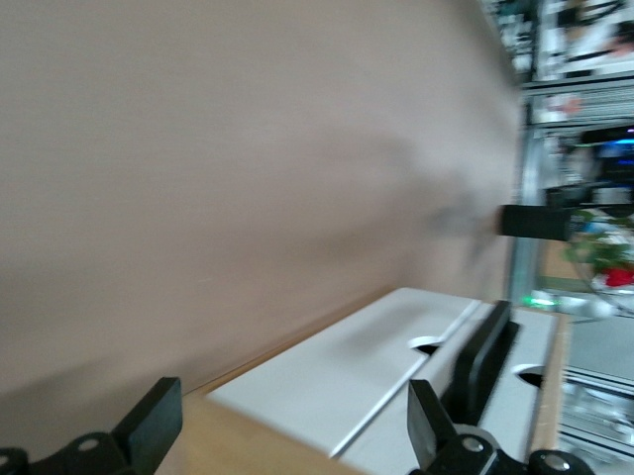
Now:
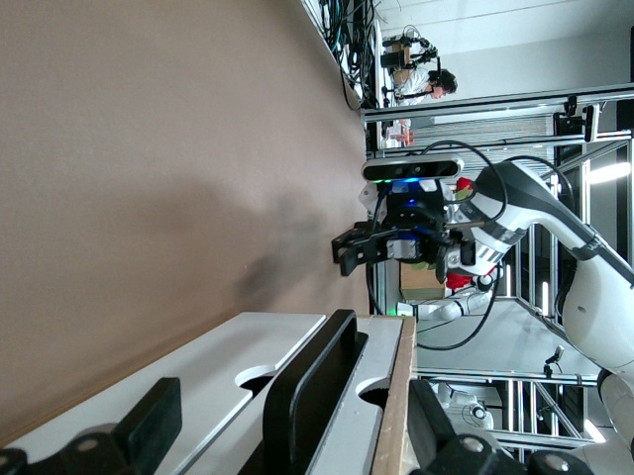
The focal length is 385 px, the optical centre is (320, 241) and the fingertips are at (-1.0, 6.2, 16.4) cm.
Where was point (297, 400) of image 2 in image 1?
[479, 369]
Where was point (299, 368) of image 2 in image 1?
[476, 344]
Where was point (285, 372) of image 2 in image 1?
[468, 346]
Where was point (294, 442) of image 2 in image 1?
[473, 398]
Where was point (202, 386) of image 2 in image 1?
[384, 345]
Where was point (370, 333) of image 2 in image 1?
[522, 324]
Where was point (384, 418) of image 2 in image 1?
[540, 397]
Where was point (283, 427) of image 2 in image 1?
[465, 385]
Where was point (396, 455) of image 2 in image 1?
[552, 425]
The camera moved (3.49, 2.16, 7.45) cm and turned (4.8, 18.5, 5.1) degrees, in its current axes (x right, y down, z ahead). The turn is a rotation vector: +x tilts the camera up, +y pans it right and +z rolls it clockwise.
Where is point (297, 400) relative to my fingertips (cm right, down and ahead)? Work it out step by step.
In image 1: (479, 369)
Lens distortion: small
With the camera's turn undone = (479, 369) rotated by (-4.8, -18.5, -5.1) degrees = (360, 386)
Disparity in x = 360 - 297 = 63 px
Pixels from centre = 360 - 320 = 40 px
Depth = (focal length * move right - pixels from centre * move ahead) / disparity = (385 * 3.49 - 40 * 7.45) / 63 = (1343.65 - 298) / 63 = 1045.65 / 63 = 16.6 cm
Right of the camera = (x - centre x) * depth / focal length = (297 - 320) * 16.6 / 385 = -1.0 cm
Down from the camera = (y - centre y) * depth / focal length = (400 - 241) * 16.6 / 385 = 6.9 cm
Offset = (right, down, depth) - fingertips = (-1.0, 6.9, 16.6) - (-1.0, 6.2, 16.4) = (0.0, 0.7, 0.2) cm
Is that point where the fingertips would close? yes
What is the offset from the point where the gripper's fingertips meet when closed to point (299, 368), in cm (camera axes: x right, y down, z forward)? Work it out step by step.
In image 1: (476, 344)
Lens distortion: small
With the camera's turn undone = (476, 344) rotated by (-4.8, -18.5, -5.1) degrees = (355, 362)
Disparity in x = 355 - 299 = 56 px
Pixels from centre = 355 - 320 = 35 px
Depth = (focal length * move right - pixels from centre * move ahead) / disparity = (385 * 3.49 - 35 * 7.45) / 56 = (1343.65 - 260.75) / 56 = 1082.9 / 56 = 19.3 cm
Right of the camera = (x - centre x) * depth / focal length = (299 - 320) * 19.3 / 385 = -1.1 cm
Down from the camera = (y - centre y) * depth / focal length = (368 - 241) * 19.3 / 385 = 6.4 cm
Offset = (right, down, depth) - fingertips = (-1.1, 6.4, 19.3) - (-1.0, 6.2, 16.4) = (-0.1, 0.2, 2.9) cm
Is that point where the fingertips would close? no
